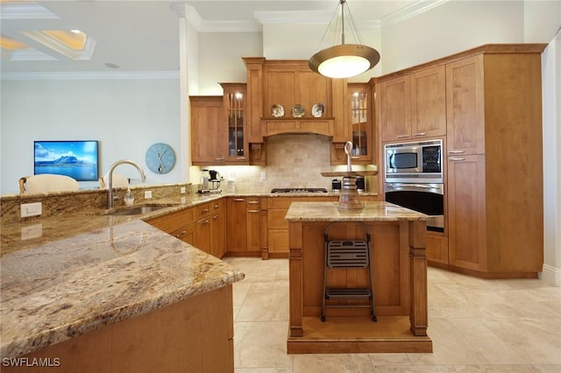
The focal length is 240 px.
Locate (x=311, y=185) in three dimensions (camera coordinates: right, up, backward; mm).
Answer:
(538, 23, -4121)

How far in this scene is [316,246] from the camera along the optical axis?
1.87m

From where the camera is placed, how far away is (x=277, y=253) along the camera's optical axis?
352 cm

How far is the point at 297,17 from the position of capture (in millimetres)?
3883

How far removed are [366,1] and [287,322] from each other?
4.28 meters

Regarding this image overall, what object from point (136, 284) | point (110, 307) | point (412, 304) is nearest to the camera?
point (110, 307)

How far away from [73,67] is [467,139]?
7541 mm

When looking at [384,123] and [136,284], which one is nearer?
[136,284]

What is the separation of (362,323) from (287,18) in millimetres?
4338

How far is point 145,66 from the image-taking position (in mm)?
5305

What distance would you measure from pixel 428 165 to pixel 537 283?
165cm

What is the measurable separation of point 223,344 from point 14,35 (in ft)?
20.6

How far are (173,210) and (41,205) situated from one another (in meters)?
0.84

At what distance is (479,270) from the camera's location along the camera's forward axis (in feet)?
8.87

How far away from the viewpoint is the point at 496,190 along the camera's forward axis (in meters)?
2.69

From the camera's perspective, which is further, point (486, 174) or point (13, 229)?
point (486, 174)

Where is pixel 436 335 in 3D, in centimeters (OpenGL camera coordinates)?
(116, -111, -177)

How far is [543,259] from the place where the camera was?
2.65 metres

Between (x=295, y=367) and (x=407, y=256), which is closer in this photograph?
(x=295, y=367)

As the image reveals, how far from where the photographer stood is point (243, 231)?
3576 millimetres

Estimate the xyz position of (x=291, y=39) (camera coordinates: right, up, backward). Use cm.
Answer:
(18, 244, -396)

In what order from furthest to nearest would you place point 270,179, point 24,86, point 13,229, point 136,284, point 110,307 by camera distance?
point 24,86
point 270,179
point 13,229
point 136,284
point 110,307

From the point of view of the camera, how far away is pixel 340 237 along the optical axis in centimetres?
185
